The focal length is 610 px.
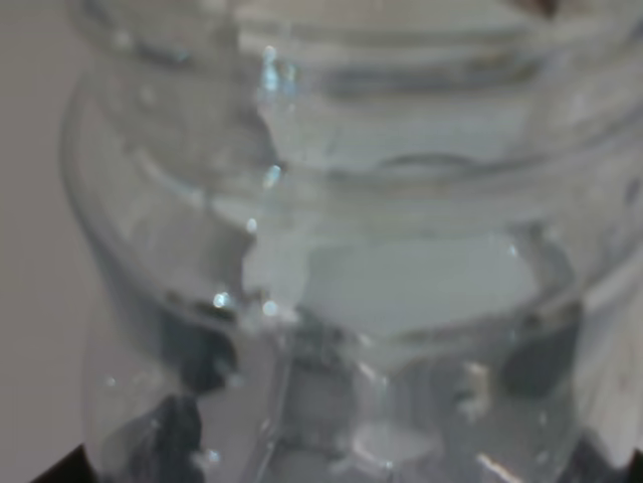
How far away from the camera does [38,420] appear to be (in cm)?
23.4

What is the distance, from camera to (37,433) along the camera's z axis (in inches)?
9.18
